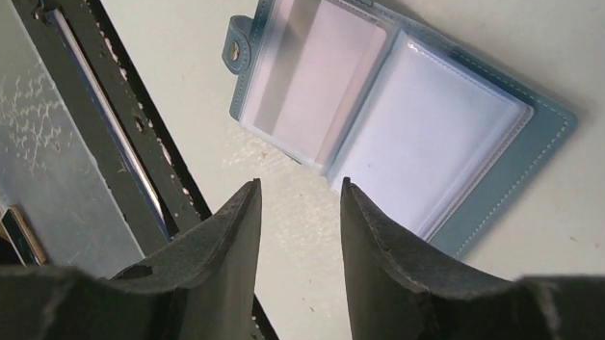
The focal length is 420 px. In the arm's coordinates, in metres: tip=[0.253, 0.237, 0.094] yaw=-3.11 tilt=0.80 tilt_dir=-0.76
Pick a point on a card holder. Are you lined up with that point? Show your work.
Card holder: pixel (393, 117)
Spot straight below the gripper: (385, 135)
Gap right in the image ≈ 0.003 m
Gap up in the image ≈ 0.010 m
Image right, in the arm's axes = (cos(yaw), sin(yaw)) = (cos(-3.11), sin(-3.11)) = (-1.000, -0.032)
Image up, in the arm's axes = (-sin(yaw), cos(yaw)) = (0.032, -1.000)
Move = gap right * image right + gap up * image up = 0.003 * (-1.000, -0.032) + 0.010 * (0.032, -1.000) = (-0.003, -0.010) m
New position = tip + move = (0.253, 0.237) + (-0.003, -0.010) = (0.250, 0.227) m
Length of the move = sqrt((-0.003)^2 + (-0.010)^2) = 0.010 m
Lined up (within 0.02 m)? 0.010 < 0.02, so yes
